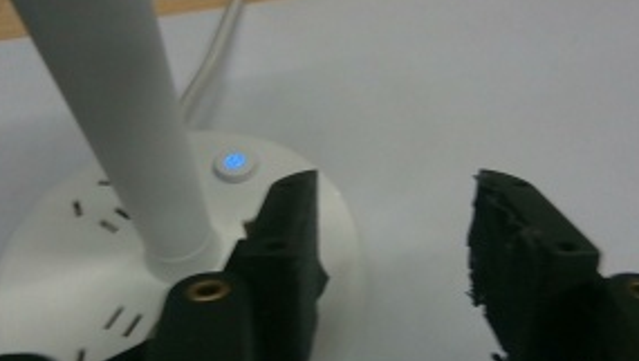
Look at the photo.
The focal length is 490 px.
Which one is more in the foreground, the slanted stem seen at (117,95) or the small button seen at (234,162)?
the slanted stem

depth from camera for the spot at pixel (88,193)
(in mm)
around 181 millimeters

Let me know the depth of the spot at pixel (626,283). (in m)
around 0.069 meters

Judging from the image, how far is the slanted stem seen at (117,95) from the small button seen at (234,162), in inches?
around 3.3 inches

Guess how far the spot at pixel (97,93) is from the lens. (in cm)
around 10.1 centimeters

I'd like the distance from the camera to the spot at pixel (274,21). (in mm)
around 304 millimeters

